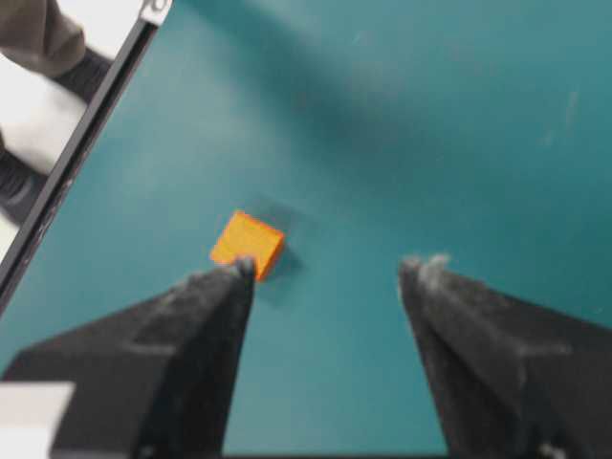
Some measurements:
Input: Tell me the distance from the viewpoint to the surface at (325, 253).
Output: around 11.6 in
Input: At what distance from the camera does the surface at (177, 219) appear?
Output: around 11.6 in
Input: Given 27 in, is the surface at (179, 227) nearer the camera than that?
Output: yep
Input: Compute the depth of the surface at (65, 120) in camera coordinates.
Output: around 12.6 in
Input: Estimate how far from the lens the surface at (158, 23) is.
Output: around 12.6 in
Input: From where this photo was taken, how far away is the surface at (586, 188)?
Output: around 11.8 in
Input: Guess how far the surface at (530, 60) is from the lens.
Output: around 12.1 in
